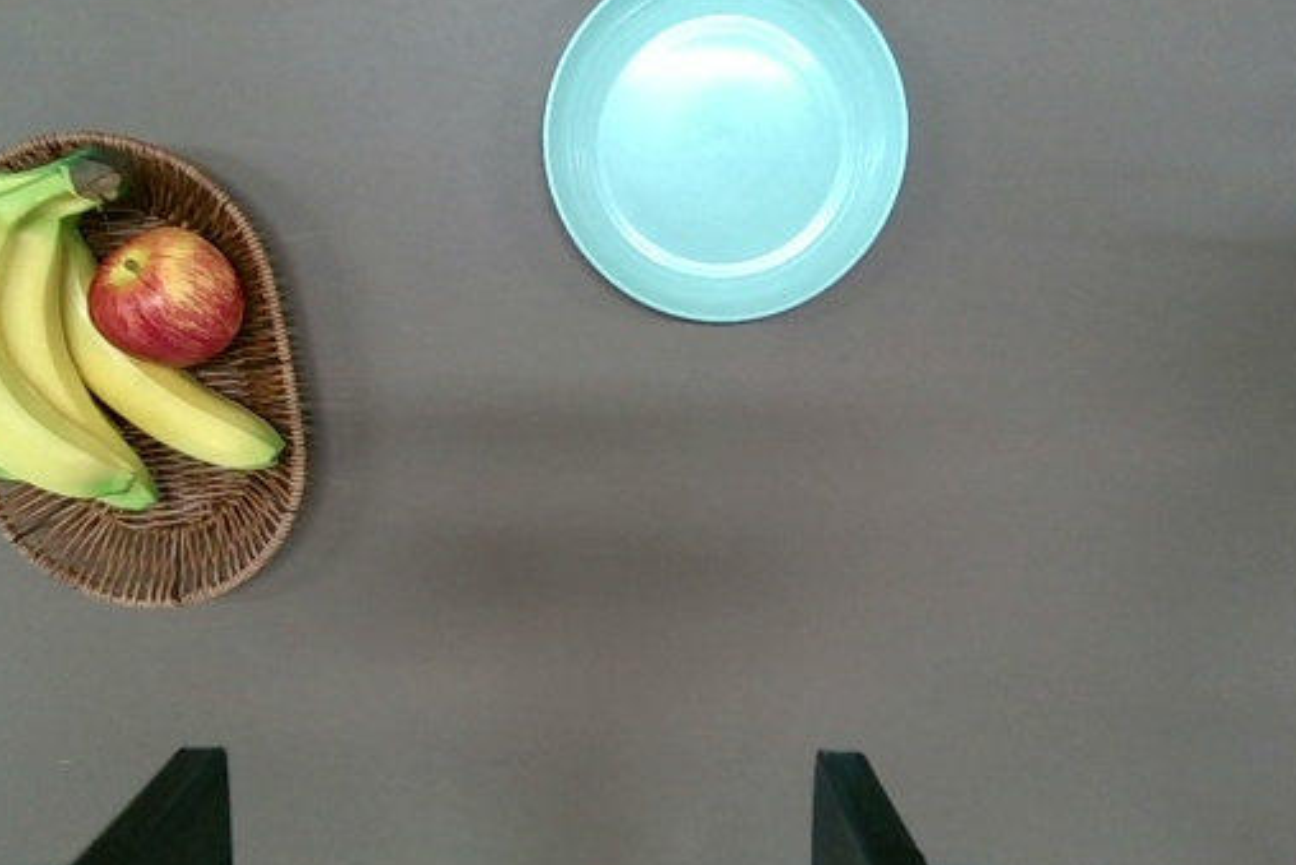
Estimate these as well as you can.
- Would a sticker reading 'bigger of the pair' be misplaced if it went on the apple rather than the plate near (728, 105)?
= yes
- If this photo were cut into a left photo and a right photo, which one, left or right, would the apple mostly be missing from?
= right
- If each had a box made to fit it snugly and you swapped their boxes, which would rattle around loosely, the plate near (728, 105) or the apple?
= the apple
